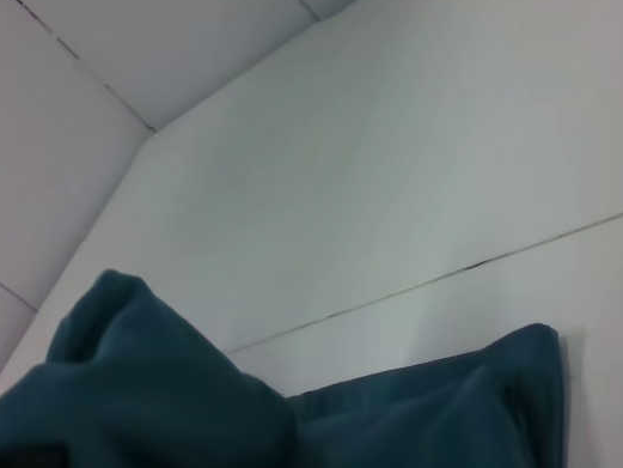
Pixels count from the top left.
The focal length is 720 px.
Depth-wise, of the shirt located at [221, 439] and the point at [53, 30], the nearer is the shirt located at [221, 439].
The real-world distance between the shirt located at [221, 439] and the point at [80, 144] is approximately 91.5 cm.
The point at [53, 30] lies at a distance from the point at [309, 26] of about 40.7 cm.
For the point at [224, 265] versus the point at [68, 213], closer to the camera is the point at [224, 265].
